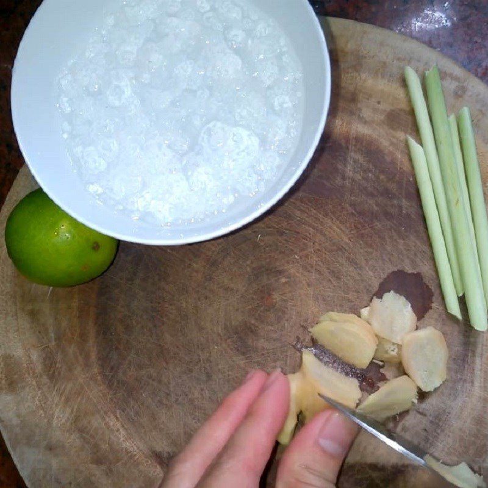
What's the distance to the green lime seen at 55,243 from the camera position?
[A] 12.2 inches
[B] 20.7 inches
[A]
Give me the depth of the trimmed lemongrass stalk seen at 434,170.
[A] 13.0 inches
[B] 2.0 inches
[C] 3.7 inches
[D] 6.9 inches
[A]
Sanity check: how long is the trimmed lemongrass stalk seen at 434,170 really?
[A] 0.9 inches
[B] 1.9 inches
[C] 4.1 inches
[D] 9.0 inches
[C]
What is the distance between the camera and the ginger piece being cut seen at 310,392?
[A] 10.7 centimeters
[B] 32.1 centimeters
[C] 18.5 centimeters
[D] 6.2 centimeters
[B]
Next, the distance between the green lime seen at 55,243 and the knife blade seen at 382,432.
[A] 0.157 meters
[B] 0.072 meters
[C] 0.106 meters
[A]
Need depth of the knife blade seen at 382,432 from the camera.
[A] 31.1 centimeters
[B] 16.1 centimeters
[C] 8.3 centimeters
[A]
